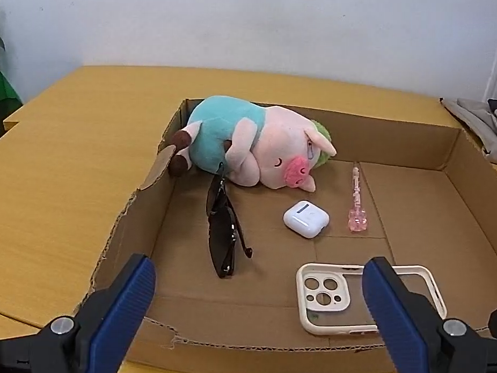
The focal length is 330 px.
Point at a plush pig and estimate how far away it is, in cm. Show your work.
Pixel: (275, 147)
Edges: (247, 185), (259, 105)
Apparent size = sqrt((259 - 247)**2 + (185 - 105)**2) = 81 px
Physical size ~ 9.8 cm
Distance = focal length * physical size / apparent size = 330 * 9.8 / 81 = 39.9 cm
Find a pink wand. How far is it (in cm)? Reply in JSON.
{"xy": [358, 222], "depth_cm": 36.4}
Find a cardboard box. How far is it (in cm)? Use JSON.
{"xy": [441, 210], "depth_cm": 41.3}
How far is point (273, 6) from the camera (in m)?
0.784
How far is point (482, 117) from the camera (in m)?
0.694
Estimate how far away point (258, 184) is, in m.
0.422
